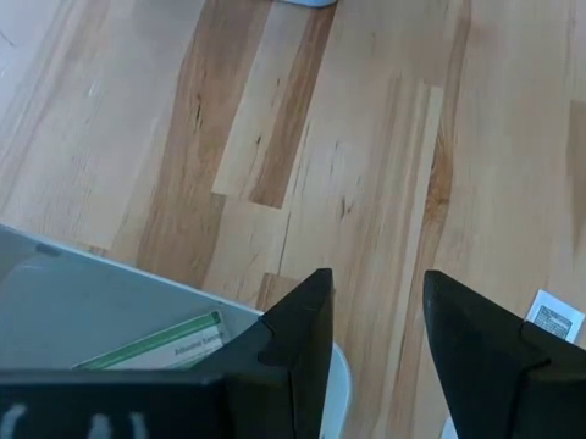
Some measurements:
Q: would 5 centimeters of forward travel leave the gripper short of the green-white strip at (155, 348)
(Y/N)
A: Y.
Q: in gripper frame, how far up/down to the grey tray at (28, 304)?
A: Down 5.8 centimeters.
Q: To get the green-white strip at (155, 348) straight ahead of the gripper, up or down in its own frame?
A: Down.
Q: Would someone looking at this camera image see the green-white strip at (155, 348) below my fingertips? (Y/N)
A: Y.
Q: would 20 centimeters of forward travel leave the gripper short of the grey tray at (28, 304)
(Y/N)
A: N.
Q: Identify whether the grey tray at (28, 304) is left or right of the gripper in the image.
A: left
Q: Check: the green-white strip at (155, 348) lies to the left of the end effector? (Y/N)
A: Y.
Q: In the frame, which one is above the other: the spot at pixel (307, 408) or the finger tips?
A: The finger tips.
